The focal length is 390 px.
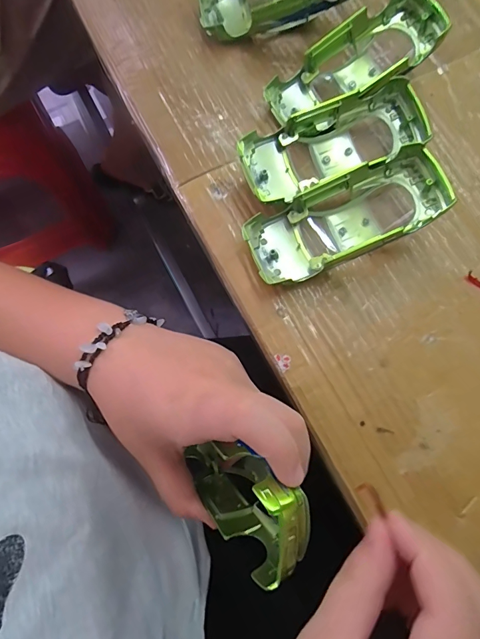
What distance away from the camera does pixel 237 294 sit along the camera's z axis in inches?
10.75

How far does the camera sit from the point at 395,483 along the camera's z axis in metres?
0.24

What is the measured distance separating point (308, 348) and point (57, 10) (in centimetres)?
65.5

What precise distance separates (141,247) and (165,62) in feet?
2.54

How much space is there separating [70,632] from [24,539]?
5.9 centimetres

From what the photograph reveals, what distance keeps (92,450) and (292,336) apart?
5.89 inches

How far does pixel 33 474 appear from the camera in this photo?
0.697ft

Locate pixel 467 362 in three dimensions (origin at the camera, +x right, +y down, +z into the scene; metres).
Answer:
(0.154, 0.029, 0.265)

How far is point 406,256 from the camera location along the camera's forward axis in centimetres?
28.3

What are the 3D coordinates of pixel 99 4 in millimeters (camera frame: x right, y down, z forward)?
(-119, -267, 329)

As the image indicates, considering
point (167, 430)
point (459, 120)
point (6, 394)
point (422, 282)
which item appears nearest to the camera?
point (167, 430)

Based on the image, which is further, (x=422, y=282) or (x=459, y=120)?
(x=459, y=120)

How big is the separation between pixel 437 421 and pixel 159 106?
0.31m

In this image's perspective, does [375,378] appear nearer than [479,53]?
Yes

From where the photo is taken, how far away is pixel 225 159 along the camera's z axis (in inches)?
11.58

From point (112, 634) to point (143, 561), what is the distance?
0.04 m

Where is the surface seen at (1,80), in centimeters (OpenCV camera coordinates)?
(-36.9, -37.1, 59.9)

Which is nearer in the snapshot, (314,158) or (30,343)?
(30,343)

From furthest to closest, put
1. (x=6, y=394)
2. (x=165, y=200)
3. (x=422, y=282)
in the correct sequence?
(x=165, y=200), (x=422, y=282), (x=6, y=394)

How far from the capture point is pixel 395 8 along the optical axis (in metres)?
0.29

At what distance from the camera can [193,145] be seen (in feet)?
0.97

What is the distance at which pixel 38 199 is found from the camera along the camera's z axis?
122.8cm

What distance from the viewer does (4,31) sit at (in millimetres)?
560
